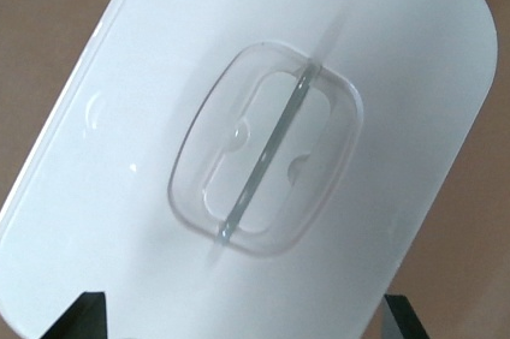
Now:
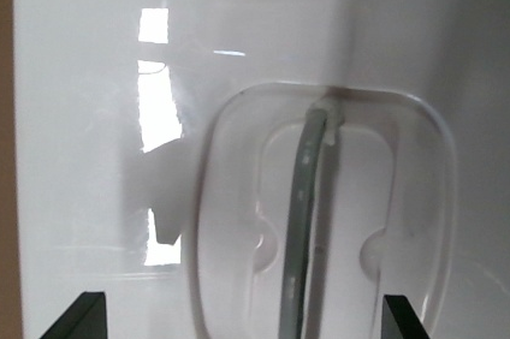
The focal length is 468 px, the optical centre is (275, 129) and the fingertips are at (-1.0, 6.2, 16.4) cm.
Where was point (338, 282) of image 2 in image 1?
[271, 177]
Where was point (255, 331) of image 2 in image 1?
[208, 192]
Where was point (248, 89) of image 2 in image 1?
[269, 43]
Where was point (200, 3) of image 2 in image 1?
out of view
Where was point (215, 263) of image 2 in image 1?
[201, 135]
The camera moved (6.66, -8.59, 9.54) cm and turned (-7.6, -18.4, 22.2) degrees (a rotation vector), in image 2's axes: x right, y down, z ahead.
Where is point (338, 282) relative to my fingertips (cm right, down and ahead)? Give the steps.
In image 1: (271, 177)
Lens distortion: small
Corrected for the turn = (271, 177) rotated by (7.6, 18.4, -22.2) degrees = (430, 84)
Shift in y = 84 - 282 = -198 px
Pixels from centre = 84 - 129 = -45 px
Depth = (focal length * move down - pixels from centre * move ahead) / shift = (468 * (-8.59) - (-45) * 9.54) / (-198) = (-4020.12 - (-429.3)) / (-198) = -3590.82 / (-198) = 18.1 cm
Right of the camera = (x - centre x) * depth / focal length = (338 - 275) * 18.1 / 468 = 2.4 cm
Down from the camera = (y - centre y) * depth / focal length = (282 - 129) * 18.1 / 468 = 5.9 cm
From the fingertips = (right, down, depth) - fingertips = (2.4, 5.9, 18.1) - (-1.0, 6.2, 16.4) = (3.4, -0.3, 1.7) cm
Between the fingers? no
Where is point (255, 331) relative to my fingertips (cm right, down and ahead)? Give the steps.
In image 1: (208, 192)
Lens distortion: small
Corrected for the turn = (208, 192) rotated by (7.6, 18.4, -22.2) degrees = (373, 122)
Shift in y = 122 - 331 = -209 px
Pixels from centre = 122 - 129 = -7 px
Depth = (focal length * move down - pixels from centre * move ahead) / shift = (468 * (-8.59) - (-7) * 9.54) / (-209) = (-4020.12 - (-66.78)) / (-209) = -3953.34 / (-209) = 18.9 cm
Right of the camera = (x - centre x) * depth / focal length = (255 - 275) * 18.9 / 468 = -0.8 cm
Down from the camera = (y - centre y) * depth / focal length = (331 - 129) * 18.9 / 468 = 8.2 cm
From the fingertips = (right, down, depth) - fingertips = (-0.8, 8.2, 18.9) - (-1.0, 6.2, 16.4) = (0.2, 2.0, 2.5) cm
Between the fingers? no
